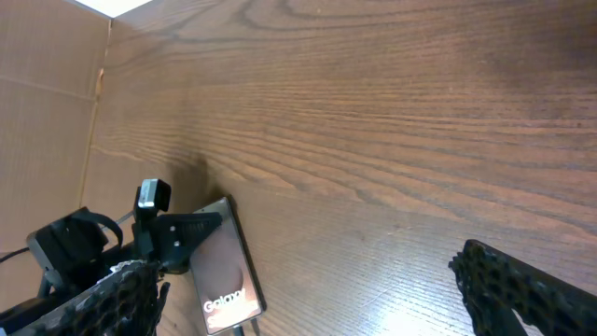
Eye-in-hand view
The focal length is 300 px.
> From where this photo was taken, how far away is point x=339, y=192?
about 334 mm
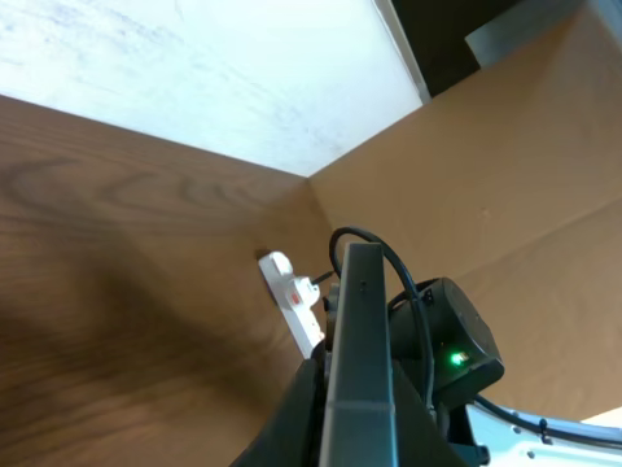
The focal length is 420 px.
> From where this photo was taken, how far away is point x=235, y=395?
about 509 mm
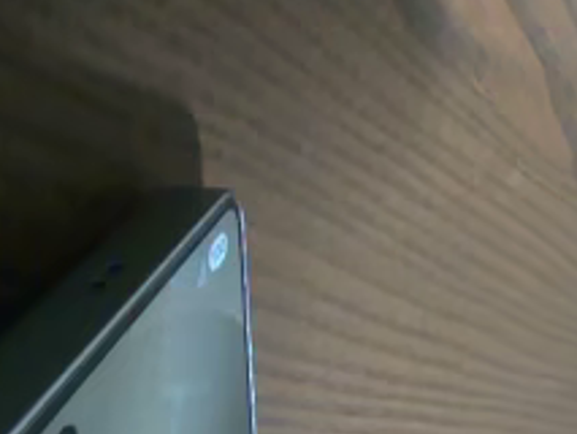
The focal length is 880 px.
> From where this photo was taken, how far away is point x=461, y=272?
about 157 mm
